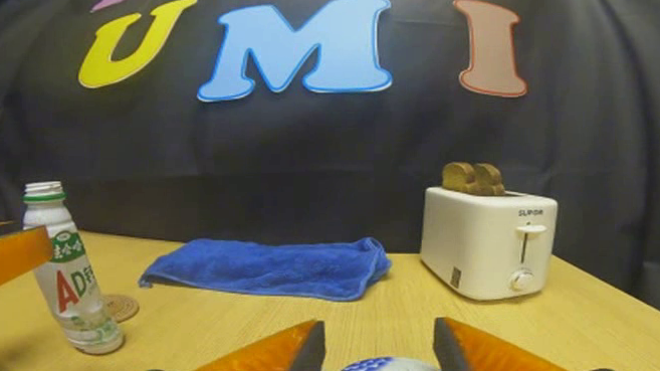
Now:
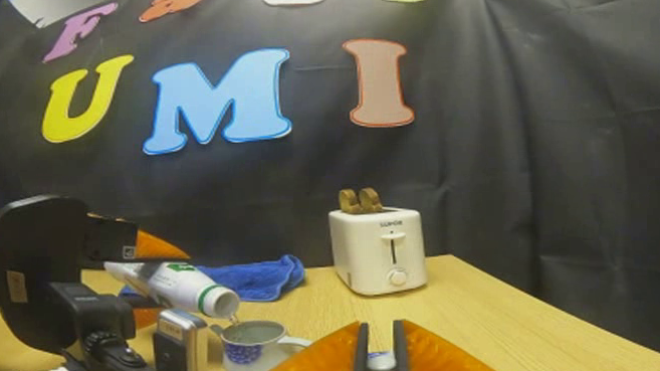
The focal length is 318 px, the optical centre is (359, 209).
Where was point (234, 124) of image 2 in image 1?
[318, 71]
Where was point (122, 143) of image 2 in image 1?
[172, 88]
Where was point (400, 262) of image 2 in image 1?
[527, 262]
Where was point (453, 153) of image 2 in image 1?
[564, 138]
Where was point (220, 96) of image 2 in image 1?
[303, 39]
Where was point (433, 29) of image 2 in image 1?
[541, 4]
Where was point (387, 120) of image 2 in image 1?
[499, 88]
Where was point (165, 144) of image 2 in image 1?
[226, 90]
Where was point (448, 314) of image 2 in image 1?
[581, 328]
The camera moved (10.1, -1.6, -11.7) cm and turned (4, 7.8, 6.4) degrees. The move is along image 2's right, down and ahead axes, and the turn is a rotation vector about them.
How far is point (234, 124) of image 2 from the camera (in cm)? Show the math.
Same point in image 1: (318, 71)
Lens distortion: too large to triangulate
Depth by eye ~ 64.9 cm
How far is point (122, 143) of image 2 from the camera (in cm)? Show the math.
Same point in image 1: (172, 88)
Lens distortion: too large to triangulate
Depth by eye ~ 61.4 cm
